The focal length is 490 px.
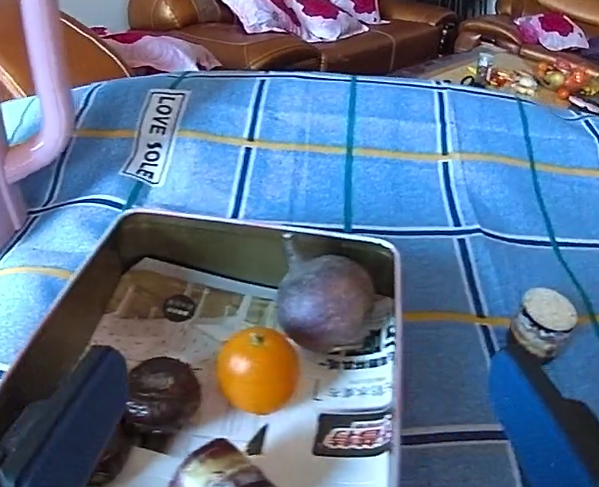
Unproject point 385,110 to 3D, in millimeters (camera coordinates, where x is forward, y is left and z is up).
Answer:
(393, -72, 111)

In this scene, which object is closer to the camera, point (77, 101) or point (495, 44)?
point (77, 101)

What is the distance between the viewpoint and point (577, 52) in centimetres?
272.4

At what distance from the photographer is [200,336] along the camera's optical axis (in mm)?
247

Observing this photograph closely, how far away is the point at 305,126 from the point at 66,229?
0.663ft

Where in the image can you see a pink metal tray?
(394, 390)

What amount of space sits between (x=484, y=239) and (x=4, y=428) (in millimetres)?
301

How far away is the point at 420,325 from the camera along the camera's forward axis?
26.2cm

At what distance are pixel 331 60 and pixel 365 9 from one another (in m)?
0.878

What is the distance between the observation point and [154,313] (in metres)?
0.255

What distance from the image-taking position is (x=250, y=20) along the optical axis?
6.784 ft

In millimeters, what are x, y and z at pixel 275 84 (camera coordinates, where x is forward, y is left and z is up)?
(404, 21, 137)

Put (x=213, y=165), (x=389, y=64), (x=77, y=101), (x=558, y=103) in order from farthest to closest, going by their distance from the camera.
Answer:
(x=389, y=64) > (x=558, y=103) > (x=77, y=101) > (x=213, y=165)

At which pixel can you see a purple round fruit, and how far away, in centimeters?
(324, 302), 21.6 centimeters

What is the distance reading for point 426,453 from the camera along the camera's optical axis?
0.644 ft

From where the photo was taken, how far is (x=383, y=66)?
2.552 metres

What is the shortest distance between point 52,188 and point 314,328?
0.847ft

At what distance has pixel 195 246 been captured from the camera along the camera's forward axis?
0.269m

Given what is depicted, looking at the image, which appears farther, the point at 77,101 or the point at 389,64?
the point at 389,64
